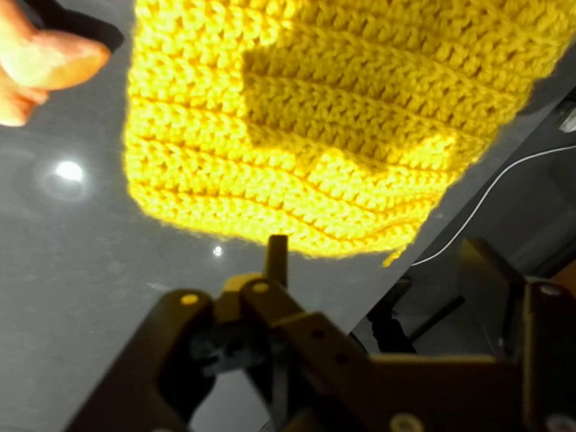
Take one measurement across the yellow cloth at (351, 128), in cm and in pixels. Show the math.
True span ≈ 16.3 cm
Opposite edges: (125, 128), (498, 128)
Apparent span = 498 - 125 = 373 px
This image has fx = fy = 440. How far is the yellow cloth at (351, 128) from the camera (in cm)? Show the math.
Distance from the camera = focal length × true span / apparent span = 440 × 16.3 / 373 = 19.2 cm
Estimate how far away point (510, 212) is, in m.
1.81
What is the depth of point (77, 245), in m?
0.27
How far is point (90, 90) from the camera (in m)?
0.20
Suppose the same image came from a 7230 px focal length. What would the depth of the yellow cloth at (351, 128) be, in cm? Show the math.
Distance from the camera = focal length × true span / apparent span = 7230 × 16.3 / 373 = 315.9 cm
